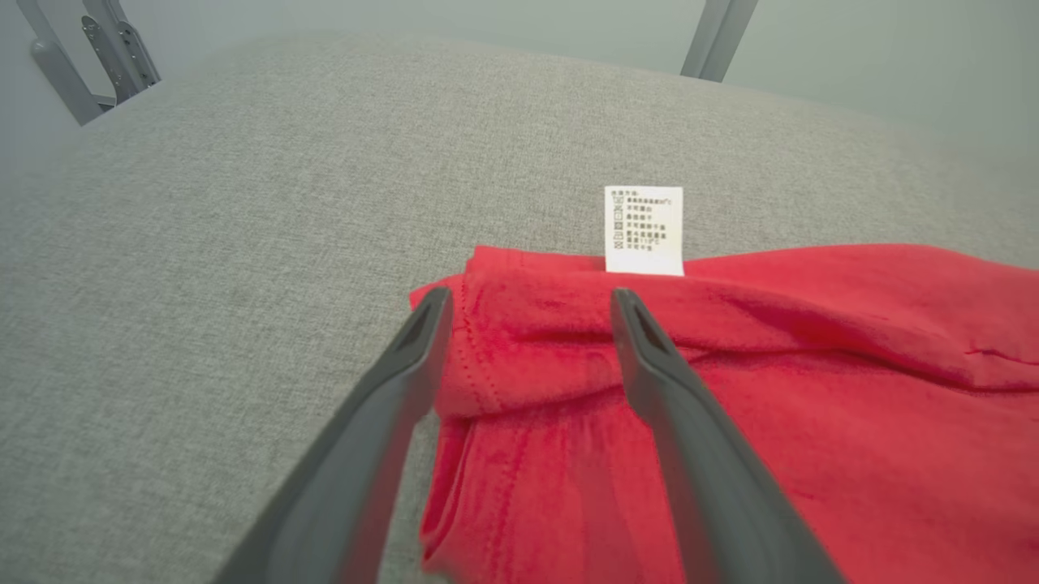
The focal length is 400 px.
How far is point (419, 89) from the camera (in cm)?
26.8
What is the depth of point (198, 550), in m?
0.102
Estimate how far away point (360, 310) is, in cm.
14.8
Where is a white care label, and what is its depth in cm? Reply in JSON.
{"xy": [644, 229], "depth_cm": 12.9}
